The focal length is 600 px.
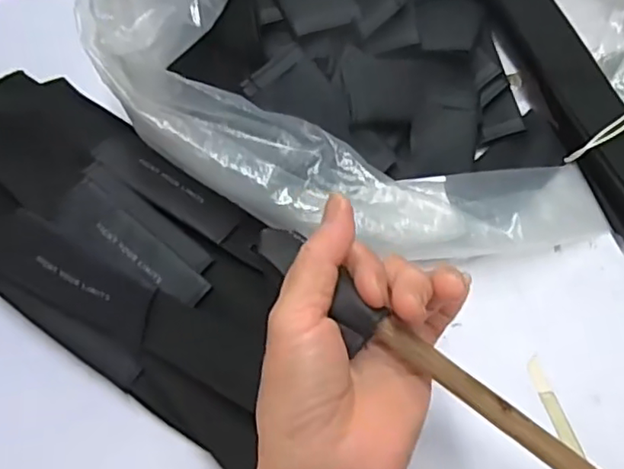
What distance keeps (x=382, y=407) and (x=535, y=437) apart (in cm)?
6.8

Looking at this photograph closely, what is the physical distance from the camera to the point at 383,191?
369 millimetres

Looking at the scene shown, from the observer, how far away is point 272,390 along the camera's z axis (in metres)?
0.244

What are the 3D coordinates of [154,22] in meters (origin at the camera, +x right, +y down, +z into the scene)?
(-0.094, -0.130, 0.371)

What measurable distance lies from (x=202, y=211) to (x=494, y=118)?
0.223 meters

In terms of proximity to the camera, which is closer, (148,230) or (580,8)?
(148,230)

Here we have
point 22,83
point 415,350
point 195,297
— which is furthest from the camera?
point 22,83

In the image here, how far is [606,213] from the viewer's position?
40.6 centimetres

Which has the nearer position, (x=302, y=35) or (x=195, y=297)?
(x=195, y=297)

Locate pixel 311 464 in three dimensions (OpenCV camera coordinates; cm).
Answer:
(0.1, 8.5, 23.3)

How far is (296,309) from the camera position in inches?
9.70

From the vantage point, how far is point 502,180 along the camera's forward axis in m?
0.402

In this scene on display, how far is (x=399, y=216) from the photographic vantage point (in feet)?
1.209

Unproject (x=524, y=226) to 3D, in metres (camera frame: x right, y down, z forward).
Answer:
(0.141, -0.005, 0.382)

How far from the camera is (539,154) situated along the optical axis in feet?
1.403

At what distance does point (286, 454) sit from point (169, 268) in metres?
0.159

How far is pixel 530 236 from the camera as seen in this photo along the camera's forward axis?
1.254ft

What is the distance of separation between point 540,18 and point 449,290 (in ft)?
0.908

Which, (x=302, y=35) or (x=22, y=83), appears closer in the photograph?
(x=302, y=35)

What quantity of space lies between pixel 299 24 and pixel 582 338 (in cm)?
28.1

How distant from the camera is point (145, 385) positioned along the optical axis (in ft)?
1.206

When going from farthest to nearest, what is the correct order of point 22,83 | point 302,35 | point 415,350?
point 22,83, point 302,35, point 415,350

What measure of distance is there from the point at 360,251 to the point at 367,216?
0.099 m
